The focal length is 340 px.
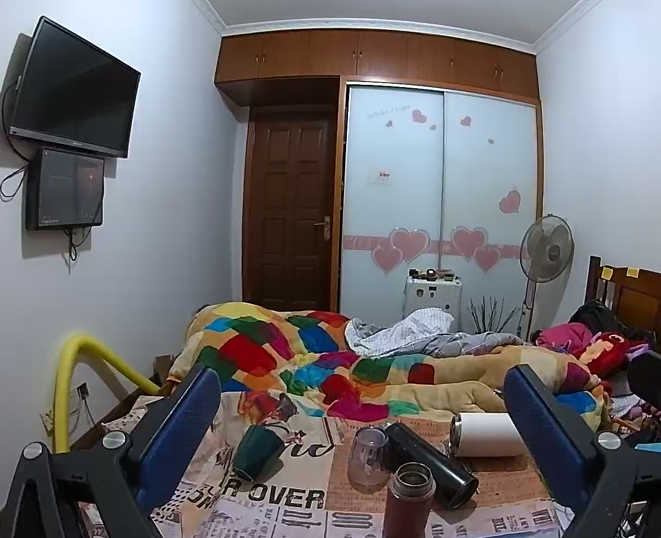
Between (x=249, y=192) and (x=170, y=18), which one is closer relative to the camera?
(x=170, y=18)

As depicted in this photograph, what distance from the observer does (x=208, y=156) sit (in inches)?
96.04

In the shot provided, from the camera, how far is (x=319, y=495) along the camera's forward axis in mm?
455

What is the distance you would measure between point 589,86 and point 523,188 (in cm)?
97.1

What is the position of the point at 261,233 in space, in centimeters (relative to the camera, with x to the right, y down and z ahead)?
(-63.9, -32.7, 308.7)

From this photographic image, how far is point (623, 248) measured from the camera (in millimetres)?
1252

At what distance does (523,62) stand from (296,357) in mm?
2713

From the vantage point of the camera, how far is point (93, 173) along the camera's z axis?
3.726 feet

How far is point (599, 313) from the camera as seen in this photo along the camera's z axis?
1220 mm

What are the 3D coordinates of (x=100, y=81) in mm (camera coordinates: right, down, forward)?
(-1001, -784, 1034)

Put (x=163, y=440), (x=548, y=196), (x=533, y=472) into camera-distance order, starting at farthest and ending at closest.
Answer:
(x=548, y=196) > (x=533, y=472) > (x=163, y=440)

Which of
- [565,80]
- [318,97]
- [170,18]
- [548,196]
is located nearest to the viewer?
[170,18]

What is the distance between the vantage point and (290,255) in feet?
10.113

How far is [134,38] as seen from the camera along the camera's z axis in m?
1.238

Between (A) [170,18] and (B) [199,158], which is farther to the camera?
(B) [199,158]

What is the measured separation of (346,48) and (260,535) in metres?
2.717

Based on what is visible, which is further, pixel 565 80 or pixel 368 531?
pixel 565 80

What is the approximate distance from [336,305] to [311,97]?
5.753ft

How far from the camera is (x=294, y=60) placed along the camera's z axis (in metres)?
2.220

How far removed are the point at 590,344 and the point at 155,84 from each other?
2.511 meters

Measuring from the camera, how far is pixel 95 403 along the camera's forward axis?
1212 millimetres

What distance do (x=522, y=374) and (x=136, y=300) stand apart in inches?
74.56

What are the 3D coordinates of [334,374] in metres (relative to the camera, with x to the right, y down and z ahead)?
(0.010, 0.318, 1.002)
